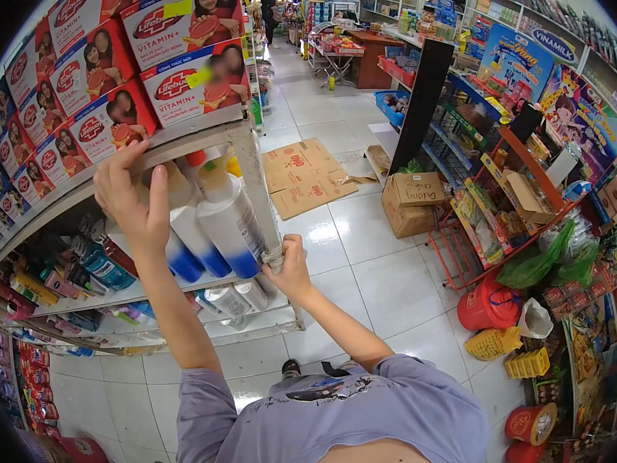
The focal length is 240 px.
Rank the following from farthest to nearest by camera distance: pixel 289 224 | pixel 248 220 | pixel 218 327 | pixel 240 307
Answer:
pixel 289 224 → pixel 218 327 → pixel 240 307 → pixel 248 220

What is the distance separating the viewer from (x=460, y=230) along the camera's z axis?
143.7 centimetres

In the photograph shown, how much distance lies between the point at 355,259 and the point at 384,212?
42.8cm

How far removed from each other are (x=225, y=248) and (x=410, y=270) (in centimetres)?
132.6

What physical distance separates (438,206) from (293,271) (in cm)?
129.5

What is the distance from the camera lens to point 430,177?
130.4 cm

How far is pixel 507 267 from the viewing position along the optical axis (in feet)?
2.834

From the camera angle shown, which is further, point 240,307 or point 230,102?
point 240,307

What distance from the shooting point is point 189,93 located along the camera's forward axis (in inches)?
6.15

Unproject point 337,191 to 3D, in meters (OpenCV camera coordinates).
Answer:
(0.211, -0.292, 1.706)

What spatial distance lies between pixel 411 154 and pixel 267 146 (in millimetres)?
1231

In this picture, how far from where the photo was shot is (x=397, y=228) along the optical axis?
1.460 metres

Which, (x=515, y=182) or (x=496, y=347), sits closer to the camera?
(x=515, y=182)

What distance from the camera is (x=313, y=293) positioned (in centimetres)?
39.0

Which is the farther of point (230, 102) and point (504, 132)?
point (504, 132)

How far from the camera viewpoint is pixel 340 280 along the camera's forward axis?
1.328m

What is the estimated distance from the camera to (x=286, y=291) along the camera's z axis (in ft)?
1.218

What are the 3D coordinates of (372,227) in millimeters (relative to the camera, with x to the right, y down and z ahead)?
(432, -26, 1569)

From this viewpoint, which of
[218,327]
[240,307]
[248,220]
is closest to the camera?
[248,220]

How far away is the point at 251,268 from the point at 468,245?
1.576m

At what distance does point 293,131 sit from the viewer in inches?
82.84

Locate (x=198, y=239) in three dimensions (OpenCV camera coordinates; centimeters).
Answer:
(-16.3, 1.1, 32.2)

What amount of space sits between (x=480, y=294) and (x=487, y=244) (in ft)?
0.932
